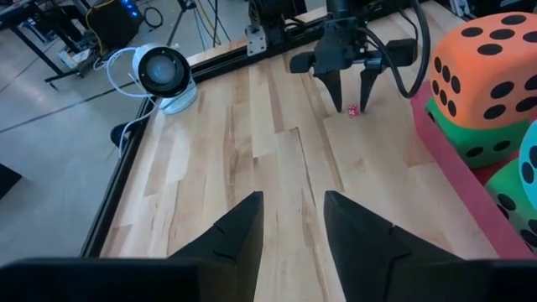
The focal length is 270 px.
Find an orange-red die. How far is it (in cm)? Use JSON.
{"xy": [483, 58], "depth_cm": 21.0}
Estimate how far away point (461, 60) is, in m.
0.22
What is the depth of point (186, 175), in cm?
49.7
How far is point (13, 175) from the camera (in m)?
2.54
